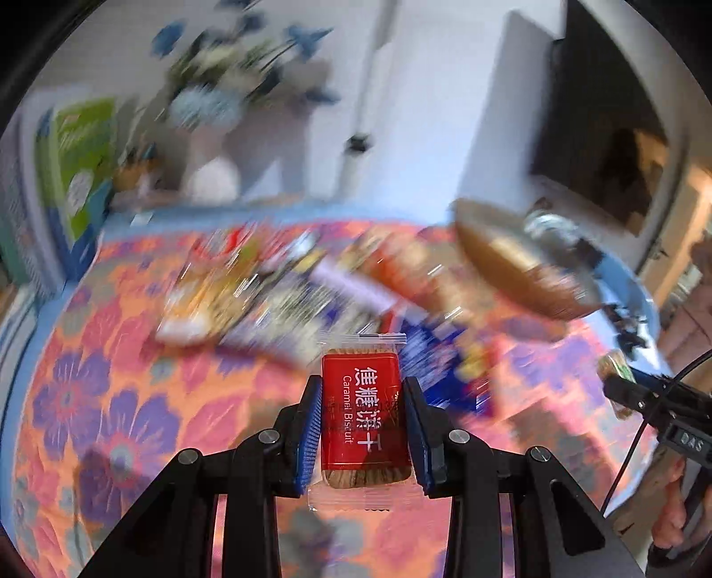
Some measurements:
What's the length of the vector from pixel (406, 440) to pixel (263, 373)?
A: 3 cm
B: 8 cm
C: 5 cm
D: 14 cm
D
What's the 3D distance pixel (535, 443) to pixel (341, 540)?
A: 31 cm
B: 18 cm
B
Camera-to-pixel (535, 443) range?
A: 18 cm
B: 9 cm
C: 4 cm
A
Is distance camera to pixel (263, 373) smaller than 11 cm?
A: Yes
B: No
B
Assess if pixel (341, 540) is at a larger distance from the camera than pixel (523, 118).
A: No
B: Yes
A
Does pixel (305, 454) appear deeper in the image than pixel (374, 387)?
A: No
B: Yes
A
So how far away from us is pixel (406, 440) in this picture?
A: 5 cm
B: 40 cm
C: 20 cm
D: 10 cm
D
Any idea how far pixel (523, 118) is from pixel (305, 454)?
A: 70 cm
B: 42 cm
A
